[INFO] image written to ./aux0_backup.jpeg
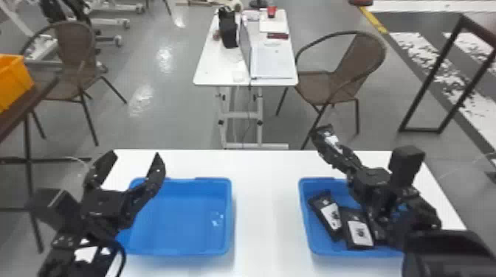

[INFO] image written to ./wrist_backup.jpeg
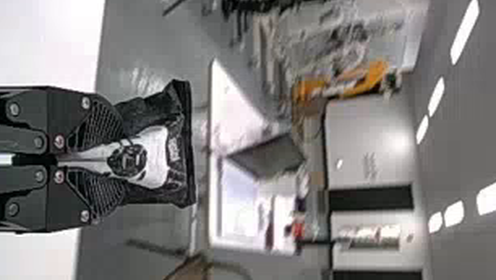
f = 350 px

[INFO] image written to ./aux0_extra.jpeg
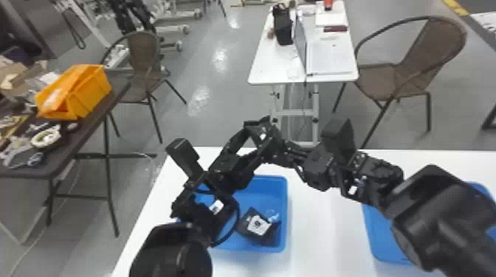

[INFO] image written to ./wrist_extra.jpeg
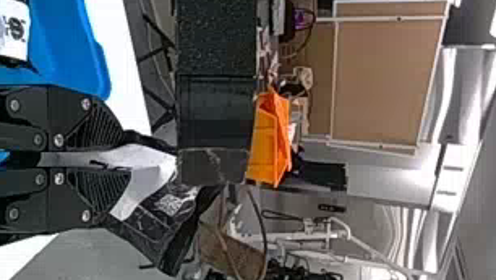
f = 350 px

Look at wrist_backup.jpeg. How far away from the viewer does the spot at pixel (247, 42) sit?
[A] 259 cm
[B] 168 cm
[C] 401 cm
C
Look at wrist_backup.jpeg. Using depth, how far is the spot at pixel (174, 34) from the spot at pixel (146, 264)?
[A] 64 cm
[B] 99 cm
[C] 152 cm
C
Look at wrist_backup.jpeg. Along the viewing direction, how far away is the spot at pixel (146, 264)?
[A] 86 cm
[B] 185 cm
B
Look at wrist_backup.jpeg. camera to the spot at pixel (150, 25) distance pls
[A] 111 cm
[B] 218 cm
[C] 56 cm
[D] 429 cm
B
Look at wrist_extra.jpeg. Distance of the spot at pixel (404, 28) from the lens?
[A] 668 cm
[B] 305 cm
B
